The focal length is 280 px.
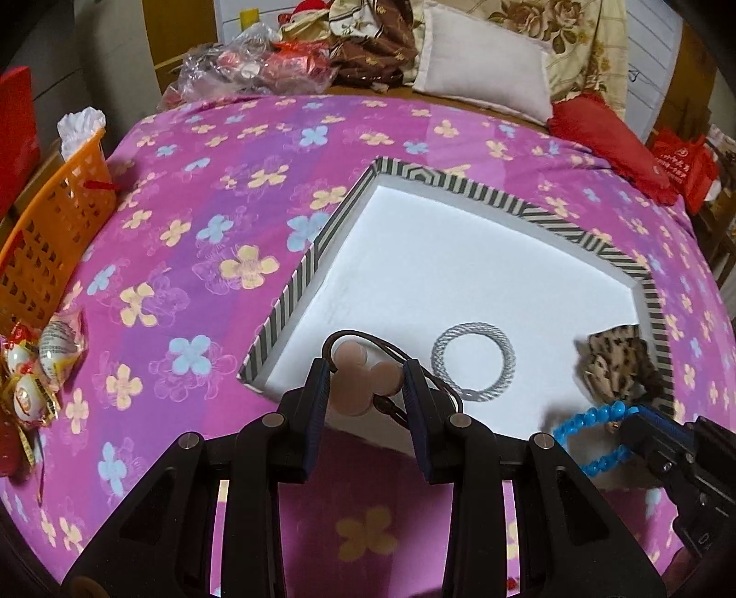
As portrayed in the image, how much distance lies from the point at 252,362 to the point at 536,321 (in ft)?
0.673

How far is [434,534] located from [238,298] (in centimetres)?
21.2

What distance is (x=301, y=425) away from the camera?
77mm

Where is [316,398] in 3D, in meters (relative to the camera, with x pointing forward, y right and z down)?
(0.091, -0.016, 0.033)

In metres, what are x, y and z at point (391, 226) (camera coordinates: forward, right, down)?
(0.240, 0.024, -0.065)

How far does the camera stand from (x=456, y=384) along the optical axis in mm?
169

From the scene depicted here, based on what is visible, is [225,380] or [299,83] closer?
[225,380]

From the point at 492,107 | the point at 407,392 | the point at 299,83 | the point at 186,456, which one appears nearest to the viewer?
the point at 186,456

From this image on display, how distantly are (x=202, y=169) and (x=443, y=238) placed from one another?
31.4 cm

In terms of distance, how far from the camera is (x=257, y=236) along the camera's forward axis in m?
0.233

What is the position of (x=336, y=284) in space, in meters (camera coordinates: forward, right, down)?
(0.207, -0.021, -0.012)

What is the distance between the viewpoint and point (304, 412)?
0.083 metres

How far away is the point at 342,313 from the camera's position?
0.638 ft

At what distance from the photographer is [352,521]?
127mm

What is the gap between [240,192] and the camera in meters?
0.271

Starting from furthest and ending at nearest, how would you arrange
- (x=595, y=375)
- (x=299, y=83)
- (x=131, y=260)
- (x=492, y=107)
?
(x=492, y=107), (x=299, y=83), (x=131, y=260), (x=595, y=375)

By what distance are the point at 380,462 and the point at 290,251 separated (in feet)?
0.559

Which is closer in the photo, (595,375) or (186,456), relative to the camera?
(186,456)

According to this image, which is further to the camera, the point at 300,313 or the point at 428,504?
the point at 300,313

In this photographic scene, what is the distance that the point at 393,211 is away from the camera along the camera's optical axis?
9.82 inches

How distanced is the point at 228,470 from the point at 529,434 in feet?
0.583

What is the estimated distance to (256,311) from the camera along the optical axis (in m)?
0.197

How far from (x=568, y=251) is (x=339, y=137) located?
31.4cm
